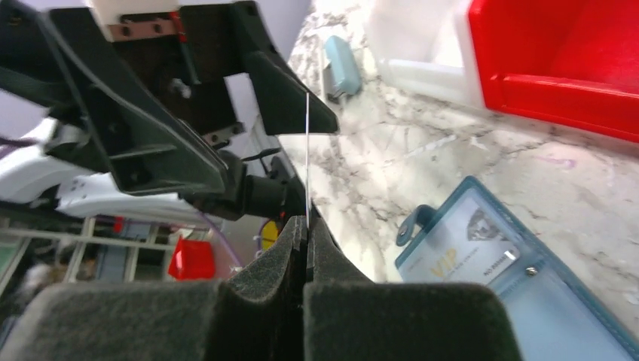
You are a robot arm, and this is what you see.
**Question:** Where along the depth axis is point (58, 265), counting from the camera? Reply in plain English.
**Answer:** Depth: 246.0 cm.

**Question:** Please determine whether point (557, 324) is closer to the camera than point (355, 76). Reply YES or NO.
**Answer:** YES

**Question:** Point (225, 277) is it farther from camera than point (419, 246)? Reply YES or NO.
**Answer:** YES

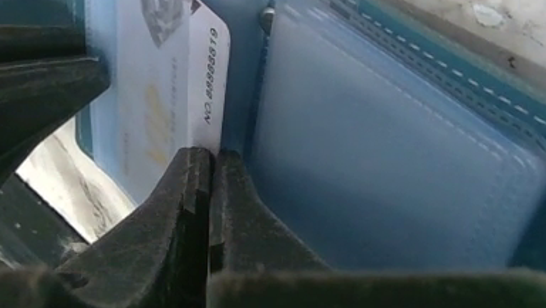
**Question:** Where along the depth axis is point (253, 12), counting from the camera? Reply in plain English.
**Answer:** Depth: 12.8 cm.

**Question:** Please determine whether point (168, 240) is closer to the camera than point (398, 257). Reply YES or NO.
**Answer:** YES

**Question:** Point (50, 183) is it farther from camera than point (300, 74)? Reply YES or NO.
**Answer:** YES

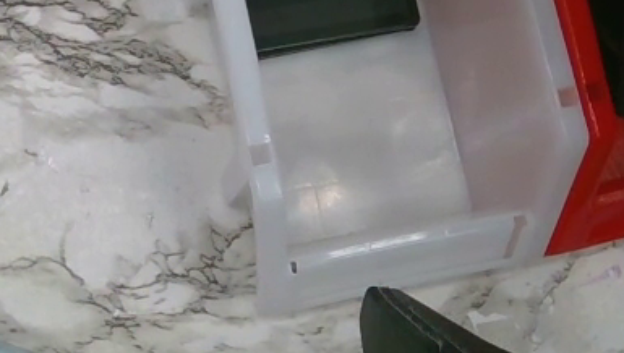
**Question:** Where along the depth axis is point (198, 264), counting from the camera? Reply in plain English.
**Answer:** Depth: 30.3 cm.

